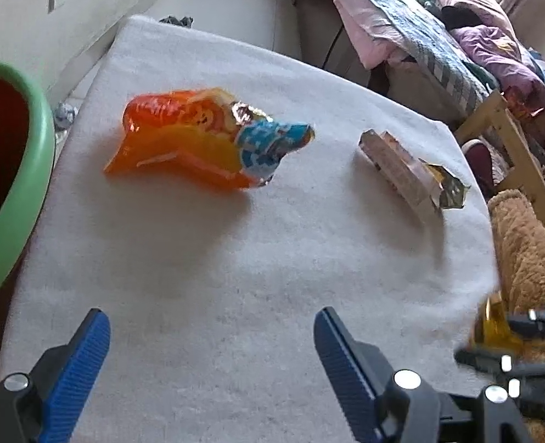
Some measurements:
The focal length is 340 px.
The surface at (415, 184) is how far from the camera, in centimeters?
Somewhere near 31.9 cm.
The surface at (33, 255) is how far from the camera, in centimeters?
Somewhere near 16.2 cm.
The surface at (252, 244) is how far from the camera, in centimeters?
Somewhere near 23.5 cm.
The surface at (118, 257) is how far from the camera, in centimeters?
Somewhere near 18.7 cm.
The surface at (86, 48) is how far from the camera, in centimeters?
Somewhere near 79.8 cm.
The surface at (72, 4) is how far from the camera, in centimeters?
Somewhere near 60.0 cm.
